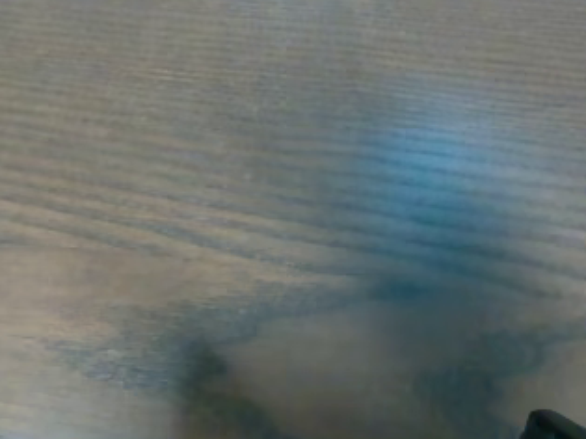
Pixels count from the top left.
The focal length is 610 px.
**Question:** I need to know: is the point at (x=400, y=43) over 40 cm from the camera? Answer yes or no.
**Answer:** No

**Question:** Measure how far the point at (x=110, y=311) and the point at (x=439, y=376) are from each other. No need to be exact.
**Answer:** I'd say 11 cm.

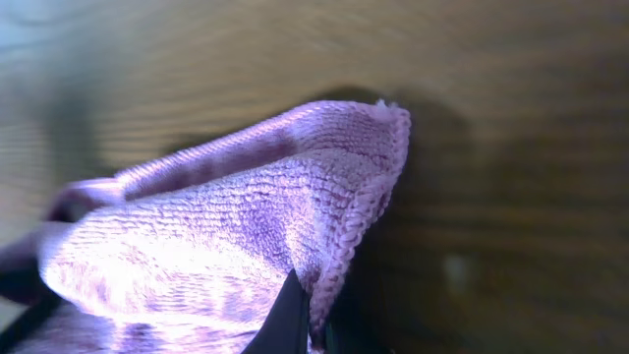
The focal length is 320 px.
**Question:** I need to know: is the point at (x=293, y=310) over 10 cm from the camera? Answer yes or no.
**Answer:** No

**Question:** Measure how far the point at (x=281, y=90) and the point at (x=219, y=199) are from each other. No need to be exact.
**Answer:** I'd say 4 cm.

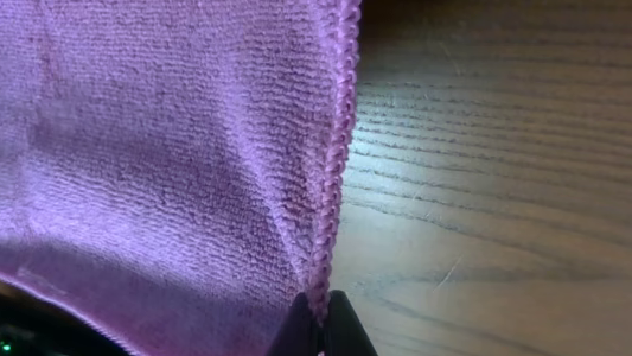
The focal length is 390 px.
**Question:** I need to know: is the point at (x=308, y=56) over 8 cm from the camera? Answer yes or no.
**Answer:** Yes

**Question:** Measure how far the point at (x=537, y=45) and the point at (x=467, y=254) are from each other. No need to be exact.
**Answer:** I'd say 9 cm.

